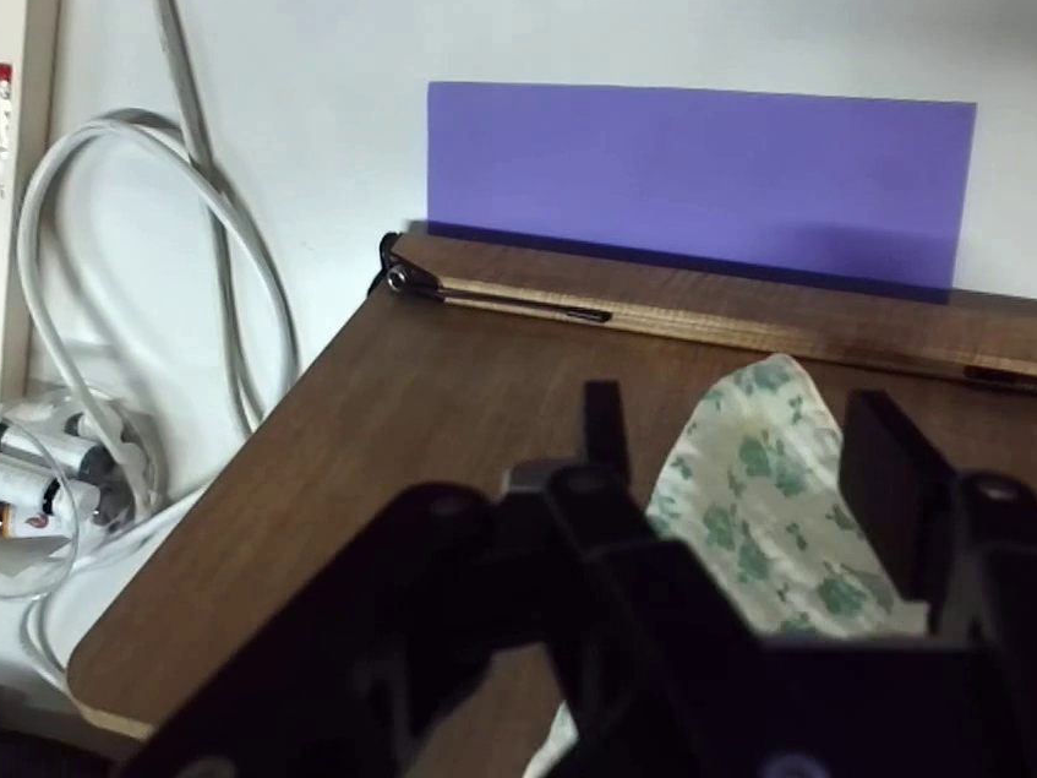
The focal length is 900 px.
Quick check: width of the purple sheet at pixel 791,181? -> 7.9 cm
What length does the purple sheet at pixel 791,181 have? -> I'd say 26.1 cm.
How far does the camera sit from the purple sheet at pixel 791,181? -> The camera is 42.6 cm from the purple sheet at pixel 791,181.
